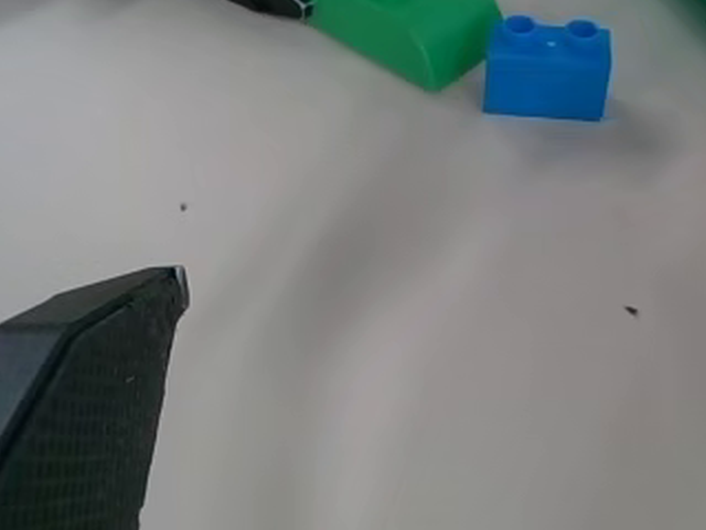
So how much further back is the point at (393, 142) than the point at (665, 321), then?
0.050 m
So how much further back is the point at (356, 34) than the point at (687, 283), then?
0.060 m
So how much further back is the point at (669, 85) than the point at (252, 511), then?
0.070 m
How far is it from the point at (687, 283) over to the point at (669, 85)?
0.075 m
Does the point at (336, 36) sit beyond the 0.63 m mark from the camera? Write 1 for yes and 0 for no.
0
